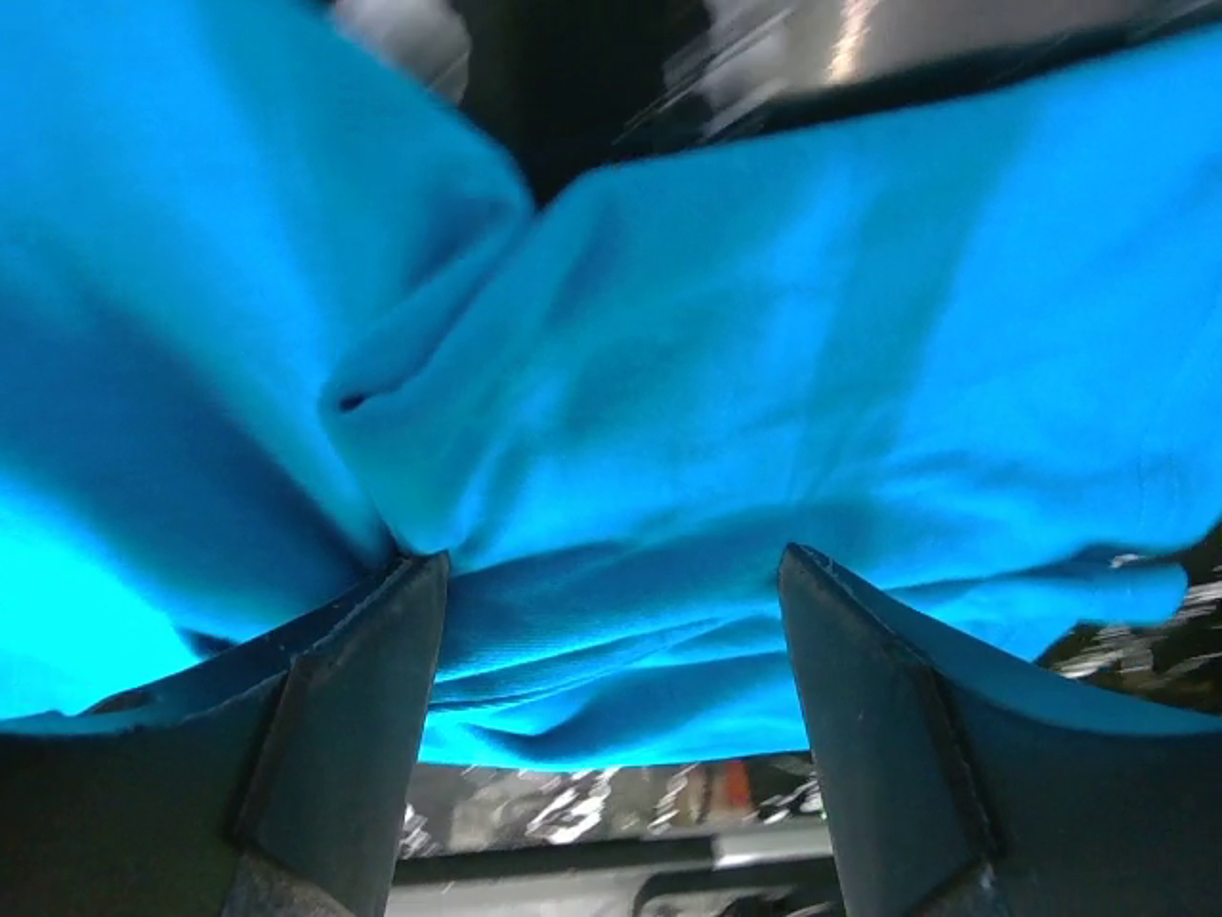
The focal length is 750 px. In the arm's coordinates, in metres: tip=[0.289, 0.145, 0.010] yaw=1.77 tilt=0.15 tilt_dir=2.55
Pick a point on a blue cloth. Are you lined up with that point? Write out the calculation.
Blue cloth: pixel (909, 342)
Where the gripper would land: (609, 564)
Error right in the image ≈ 0.050 m
Error up in the image ≈ 0.047 m
Image right, in the arm's axes = (cos(yaw), sin(yaw)) = (cos(1.77), sin(1.77)) = (-0.198, 0.980)
Image up, in the arm's axes = (-sin(yaw), cos(yaw)) = (-0.980, -0.198)
Move = error right * image right + error up * image up = 0.050 * (-0.198, 0.980) + 0.047 * (-0.980, -0.198) = (-0.056, 0.040) m
Target = tip + move = (0.289, 0.145) + (-0.056, 0.040) = (0.233, 0.185) m
Length of the move = sqrt((-0.056)^2 + 0.040^2) = 0.069 m
Lined up (within 0.02 m)? 0.069 >= 0.02, so no
